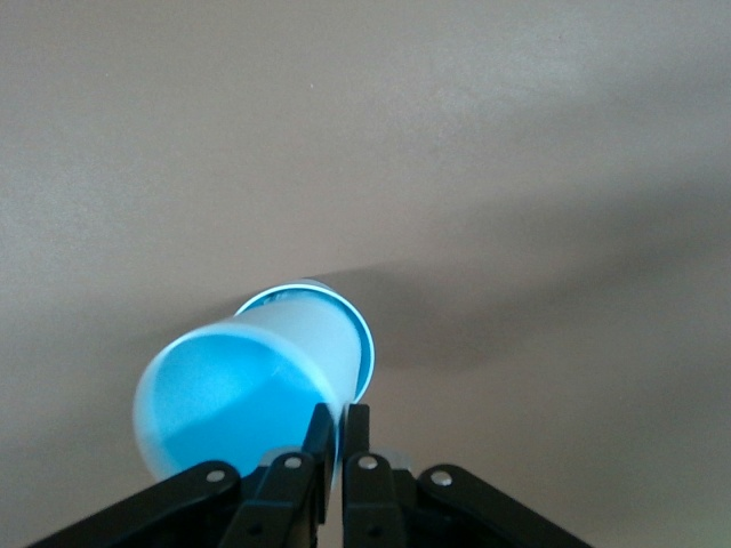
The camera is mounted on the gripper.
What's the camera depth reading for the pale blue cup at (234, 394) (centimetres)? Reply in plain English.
Its depth is about 21 cm.

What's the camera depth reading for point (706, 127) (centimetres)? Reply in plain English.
Its depth is about 31 cm.

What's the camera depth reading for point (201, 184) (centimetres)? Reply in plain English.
Its depth is about 28 cm.

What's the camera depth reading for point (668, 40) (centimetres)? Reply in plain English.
Its depth is about 30 cm.

